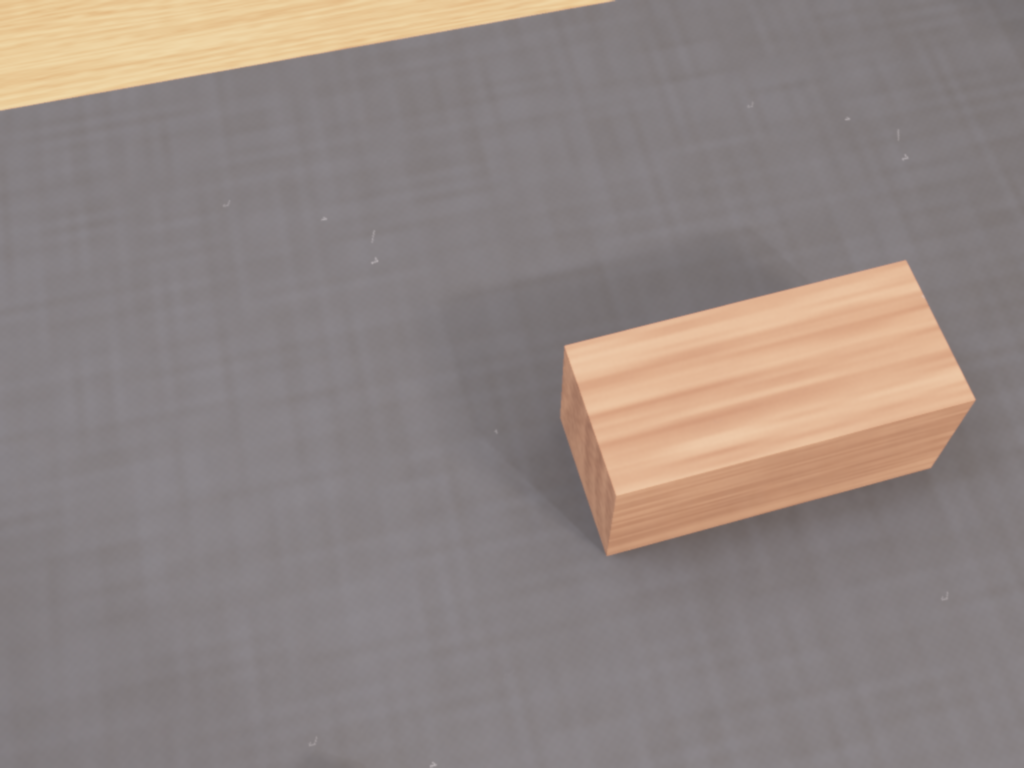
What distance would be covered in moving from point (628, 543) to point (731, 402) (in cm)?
4.5

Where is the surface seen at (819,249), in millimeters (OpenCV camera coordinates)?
(85, -37, 373)

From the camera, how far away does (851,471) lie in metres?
0.328

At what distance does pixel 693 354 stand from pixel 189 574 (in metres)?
0.133

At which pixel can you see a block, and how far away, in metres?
(759, 405), 0.308 metres

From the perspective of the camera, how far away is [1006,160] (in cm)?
38.7

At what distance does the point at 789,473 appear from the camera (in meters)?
0.317

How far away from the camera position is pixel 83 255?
1.224 ft

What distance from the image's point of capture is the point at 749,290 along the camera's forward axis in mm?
367

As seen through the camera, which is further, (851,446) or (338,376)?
(338,376)

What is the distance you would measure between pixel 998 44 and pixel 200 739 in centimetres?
30.1

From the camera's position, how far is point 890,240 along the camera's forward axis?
37.4 centimetres

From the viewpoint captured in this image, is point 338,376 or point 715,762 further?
point 338,376

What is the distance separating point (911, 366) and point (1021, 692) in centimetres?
8.1

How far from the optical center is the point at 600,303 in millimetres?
365

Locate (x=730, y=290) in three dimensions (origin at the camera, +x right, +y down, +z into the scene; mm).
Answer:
(59, -25, 367)

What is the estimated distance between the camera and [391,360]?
357 millimetres

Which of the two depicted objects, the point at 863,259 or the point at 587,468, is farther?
the point at 863,259
